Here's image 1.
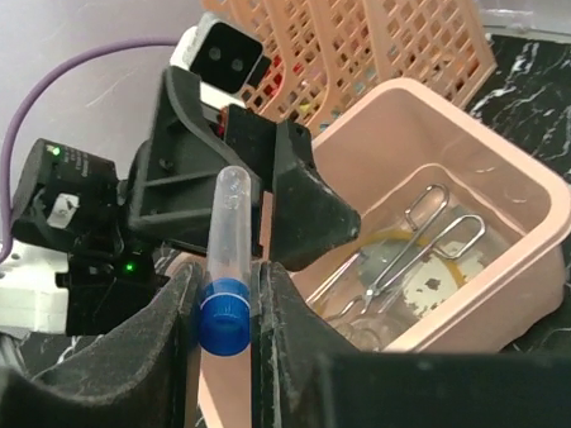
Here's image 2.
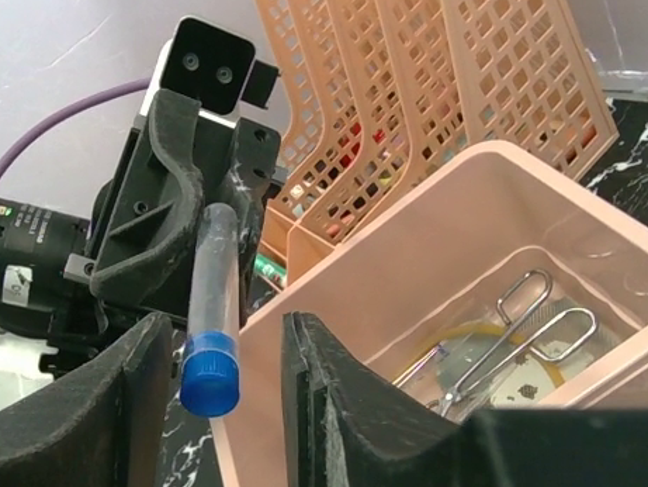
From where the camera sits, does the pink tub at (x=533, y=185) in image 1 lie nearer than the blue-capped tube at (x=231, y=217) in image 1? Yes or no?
no
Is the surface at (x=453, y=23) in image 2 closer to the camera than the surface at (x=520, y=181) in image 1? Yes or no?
no
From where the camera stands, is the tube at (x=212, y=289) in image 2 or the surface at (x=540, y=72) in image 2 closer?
tube at (x=212, y=289) in image 2
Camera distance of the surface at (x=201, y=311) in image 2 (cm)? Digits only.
14.3
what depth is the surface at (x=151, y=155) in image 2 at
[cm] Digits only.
25.3
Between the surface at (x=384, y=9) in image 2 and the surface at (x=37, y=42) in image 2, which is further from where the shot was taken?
surface at (x=37, y=42) in image 2
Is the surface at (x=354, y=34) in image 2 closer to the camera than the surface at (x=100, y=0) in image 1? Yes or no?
yes
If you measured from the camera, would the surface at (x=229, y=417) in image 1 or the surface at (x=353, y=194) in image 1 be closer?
surface at (x=229, y=417) in image 1
